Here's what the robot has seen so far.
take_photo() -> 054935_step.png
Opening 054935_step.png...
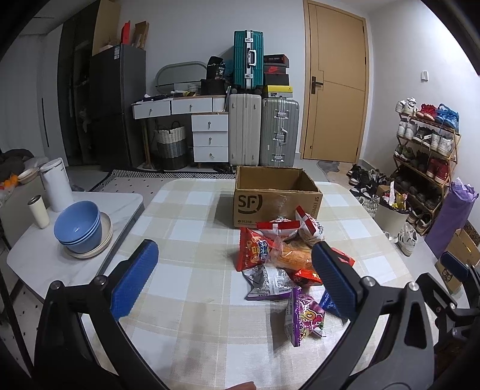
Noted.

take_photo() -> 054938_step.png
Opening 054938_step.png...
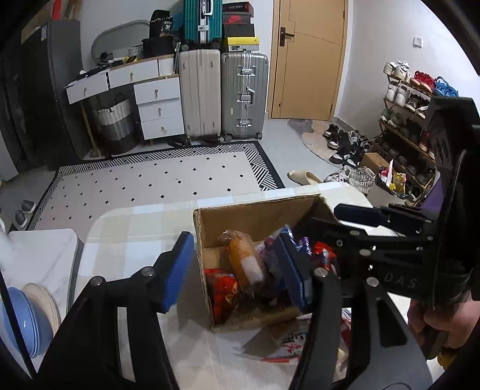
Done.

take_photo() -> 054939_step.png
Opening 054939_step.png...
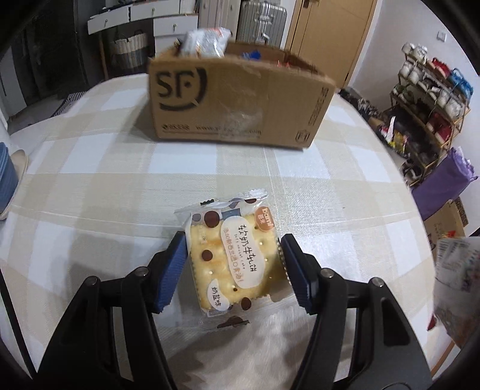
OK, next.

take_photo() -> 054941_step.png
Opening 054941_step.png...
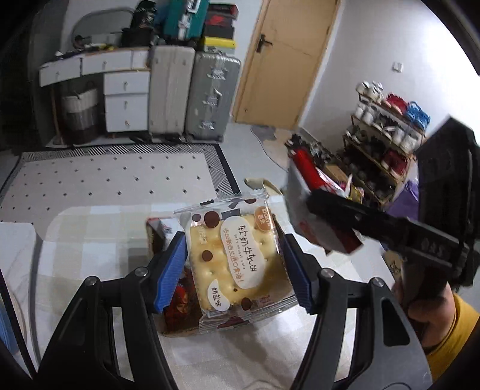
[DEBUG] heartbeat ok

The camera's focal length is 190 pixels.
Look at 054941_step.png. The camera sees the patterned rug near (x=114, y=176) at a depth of 1.23m.
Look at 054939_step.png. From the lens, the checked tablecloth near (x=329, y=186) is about 0.24m away.
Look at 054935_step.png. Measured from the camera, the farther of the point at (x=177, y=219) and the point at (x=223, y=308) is the point at (x=177, y=219).
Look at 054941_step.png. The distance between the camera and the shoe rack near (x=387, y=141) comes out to 1.36m.
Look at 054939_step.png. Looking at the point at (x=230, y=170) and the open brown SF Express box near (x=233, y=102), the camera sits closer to the open brown SF Express box near (x=233, y=102).
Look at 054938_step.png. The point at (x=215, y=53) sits 1.24m from the camera.
